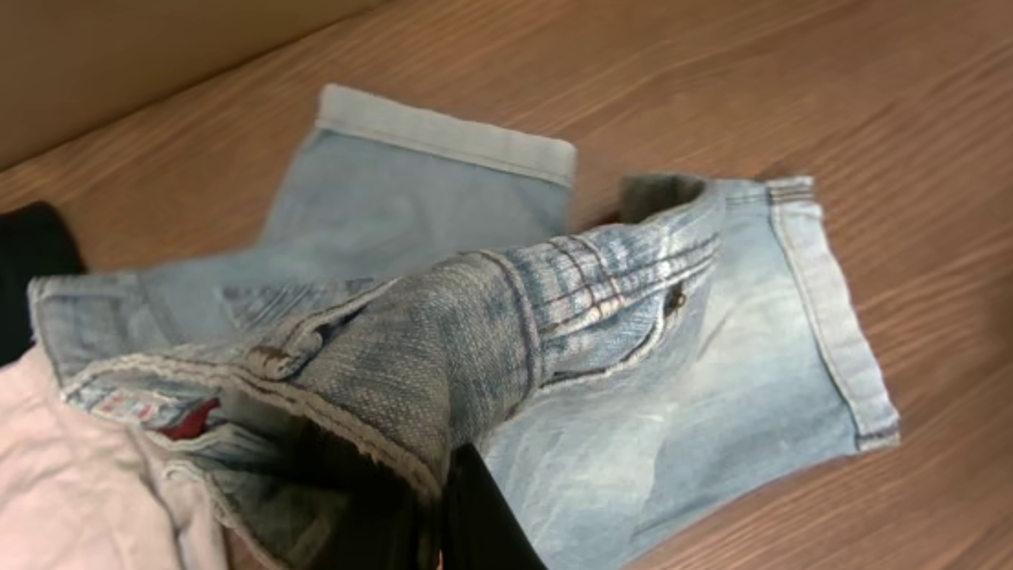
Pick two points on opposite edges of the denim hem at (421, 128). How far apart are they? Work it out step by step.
True size ≈ 19.8 cm
Edges: (321, 104), (572, 166)
Apparent size = sqrt((572 - 321)^2 + (166 - 104)^2) = 259 px
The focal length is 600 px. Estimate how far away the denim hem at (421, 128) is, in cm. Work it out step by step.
Depth = focal length * true size / apparent size = 600 * 19.8 / 259 = 45.9 cm
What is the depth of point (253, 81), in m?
0.46
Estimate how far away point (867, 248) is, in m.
0.44
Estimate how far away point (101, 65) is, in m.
0.39
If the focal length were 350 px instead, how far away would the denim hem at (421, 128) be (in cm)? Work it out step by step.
Depth = focal length * true size / apparent size = 350 * 19.8 / 259 = 26.8 cm
